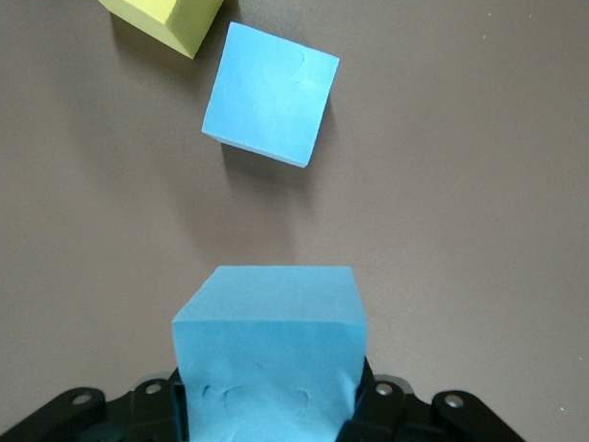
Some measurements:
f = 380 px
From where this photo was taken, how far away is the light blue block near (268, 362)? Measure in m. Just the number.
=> 0.115
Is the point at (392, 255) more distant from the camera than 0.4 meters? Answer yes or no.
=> no
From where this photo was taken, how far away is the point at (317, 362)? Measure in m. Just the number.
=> 0.115
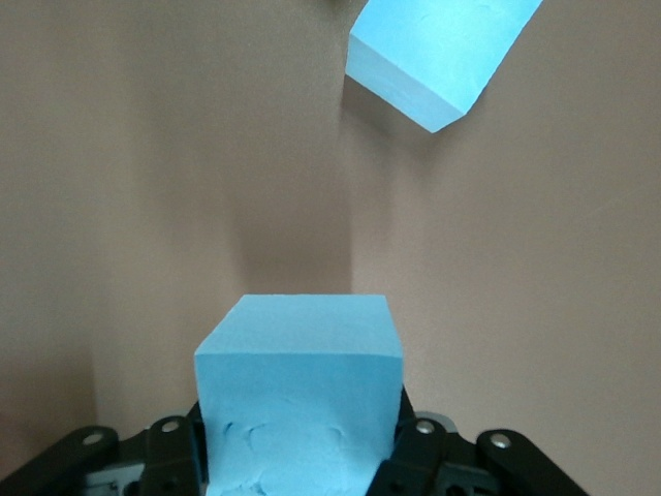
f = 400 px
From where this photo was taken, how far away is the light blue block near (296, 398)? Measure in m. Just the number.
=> 0.116
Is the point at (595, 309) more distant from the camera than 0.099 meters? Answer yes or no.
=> yes
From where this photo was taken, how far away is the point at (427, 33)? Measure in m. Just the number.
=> 0.166
